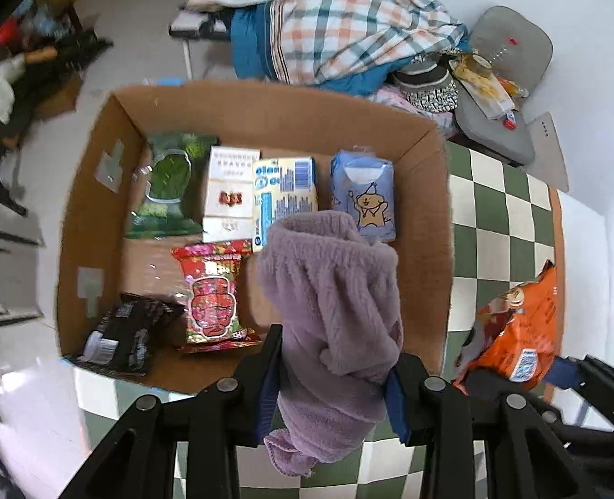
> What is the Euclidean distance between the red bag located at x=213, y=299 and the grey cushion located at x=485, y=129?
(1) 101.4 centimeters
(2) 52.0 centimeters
1
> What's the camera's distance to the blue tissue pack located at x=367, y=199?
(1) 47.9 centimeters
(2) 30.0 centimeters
2
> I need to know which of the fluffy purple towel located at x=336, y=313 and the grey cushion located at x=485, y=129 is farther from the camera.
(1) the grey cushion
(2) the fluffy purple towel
1
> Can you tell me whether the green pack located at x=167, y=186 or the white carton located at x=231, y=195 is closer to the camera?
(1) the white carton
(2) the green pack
2
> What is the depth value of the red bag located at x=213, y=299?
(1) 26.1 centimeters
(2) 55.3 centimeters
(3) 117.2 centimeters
1
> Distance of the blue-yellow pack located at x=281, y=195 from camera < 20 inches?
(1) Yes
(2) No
1
